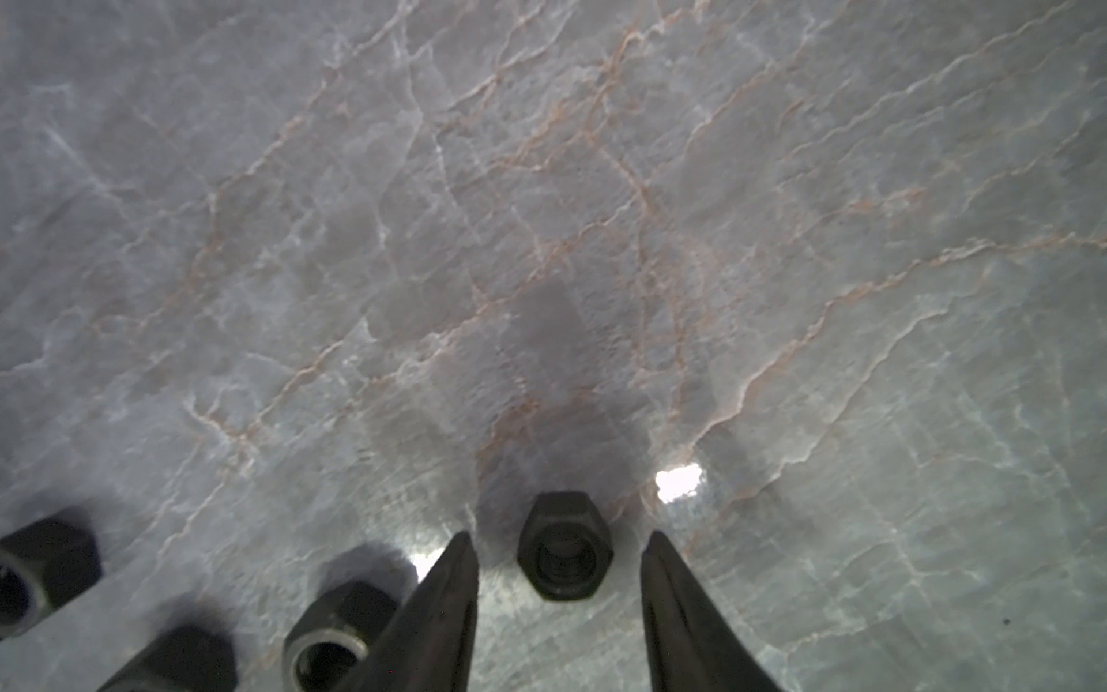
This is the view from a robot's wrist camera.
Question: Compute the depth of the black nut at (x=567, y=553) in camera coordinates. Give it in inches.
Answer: That's 3.7 inches.

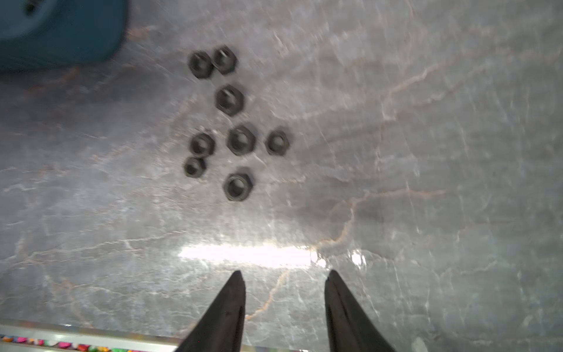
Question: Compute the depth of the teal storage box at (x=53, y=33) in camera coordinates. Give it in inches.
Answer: That's 5.7 inches.

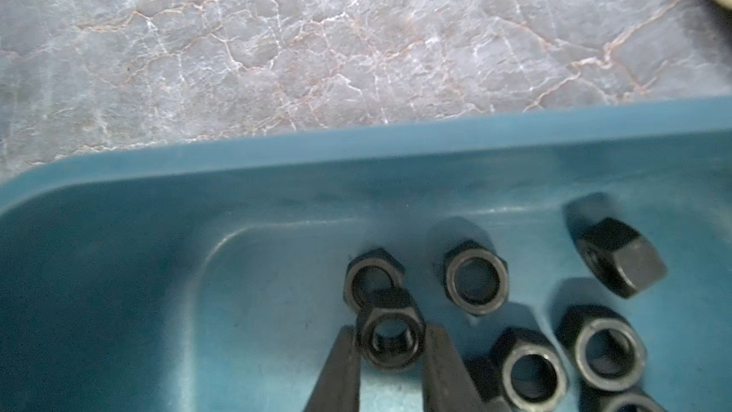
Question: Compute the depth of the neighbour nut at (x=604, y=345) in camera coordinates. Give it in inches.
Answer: That's 3.9 inches.

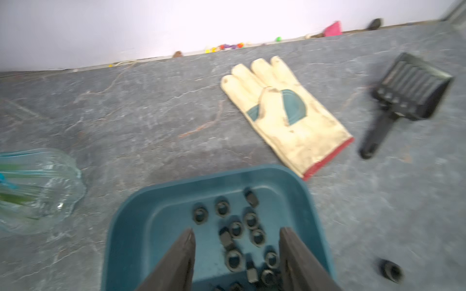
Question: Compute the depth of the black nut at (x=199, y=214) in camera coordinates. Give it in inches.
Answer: That's 9.9 inches.

